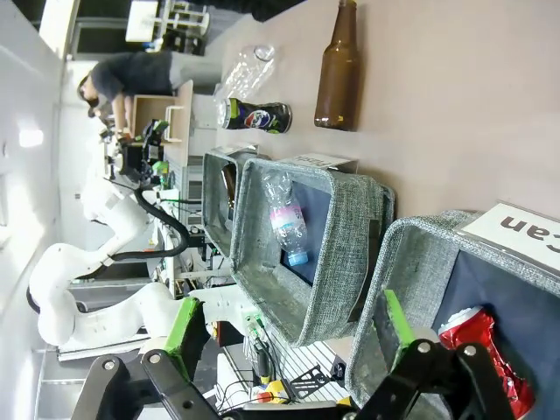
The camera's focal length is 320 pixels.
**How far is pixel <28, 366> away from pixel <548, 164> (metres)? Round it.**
4.10m

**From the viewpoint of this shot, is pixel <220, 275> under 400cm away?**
yep

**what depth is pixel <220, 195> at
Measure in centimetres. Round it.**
90cm

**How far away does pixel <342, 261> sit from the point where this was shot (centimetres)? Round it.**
34cm

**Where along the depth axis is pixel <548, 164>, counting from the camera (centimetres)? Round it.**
20cm

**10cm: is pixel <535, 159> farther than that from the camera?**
yep

